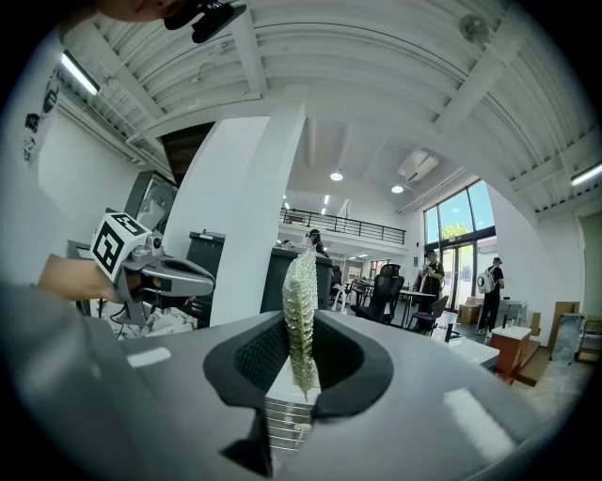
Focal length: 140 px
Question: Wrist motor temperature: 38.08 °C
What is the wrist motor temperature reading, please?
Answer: The wrist motor temperature reading is 38.08 °C.

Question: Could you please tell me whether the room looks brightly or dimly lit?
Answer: The room looks brightly lit, with daylight from the windows and ceiling lights switched on.

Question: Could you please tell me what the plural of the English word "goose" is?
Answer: It is "geese".

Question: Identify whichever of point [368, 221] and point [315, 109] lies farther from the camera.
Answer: point [368, 221]

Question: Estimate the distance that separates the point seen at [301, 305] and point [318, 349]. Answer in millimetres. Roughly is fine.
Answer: 43

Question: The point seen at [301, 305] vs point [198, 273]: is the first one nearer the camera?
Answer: yes

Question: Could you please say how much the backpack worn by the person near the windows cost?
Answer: Sorry, the photo can't show its price.

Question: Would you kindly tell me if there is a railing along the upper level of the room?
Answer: Yes, a dark railing runs along the upper level.

